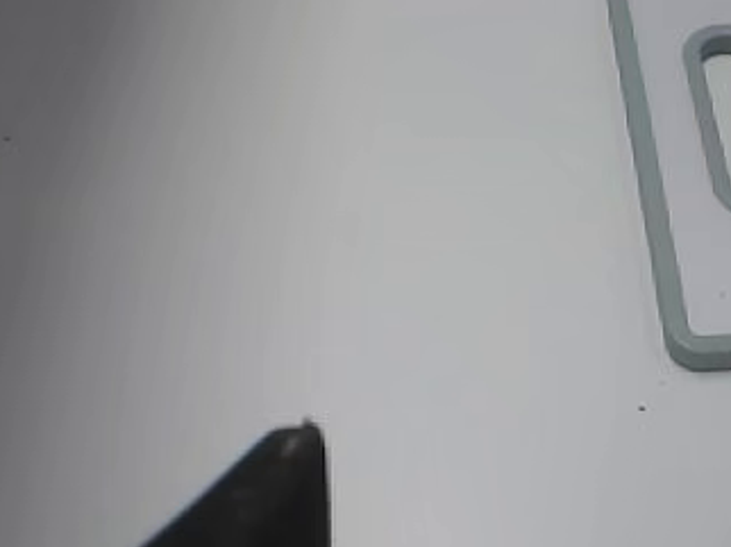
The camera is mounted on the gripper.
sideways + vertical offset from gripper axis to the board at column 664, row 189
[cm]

4.7 right, 7.1 down

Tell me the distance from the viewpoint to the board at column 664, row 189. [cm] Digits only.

43.7

